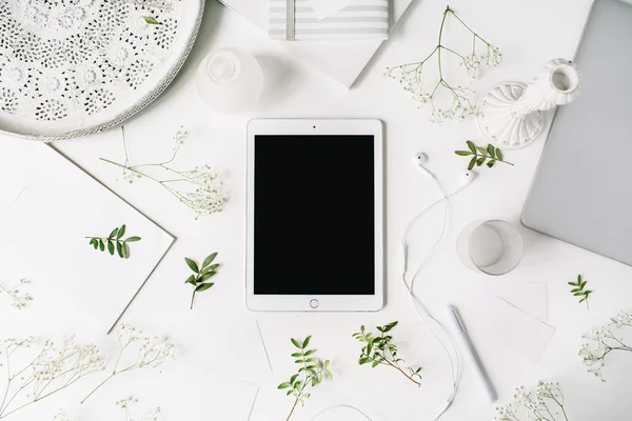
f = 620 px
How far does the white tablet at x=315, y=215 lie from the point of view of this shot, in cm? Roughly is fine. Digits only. 76
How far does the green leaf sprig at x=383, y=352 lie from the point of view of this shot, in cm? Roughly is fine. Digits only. 76
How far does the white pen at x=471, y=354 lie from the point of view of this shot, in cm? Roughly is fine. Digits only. 76
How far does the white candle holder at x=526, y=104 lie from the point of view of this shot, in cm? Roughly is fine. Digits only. 70
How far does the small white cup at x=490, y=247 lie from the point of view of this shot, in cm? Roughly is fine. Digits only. 76
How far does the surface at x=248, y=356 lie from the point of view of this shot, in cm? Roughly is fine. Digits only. 76
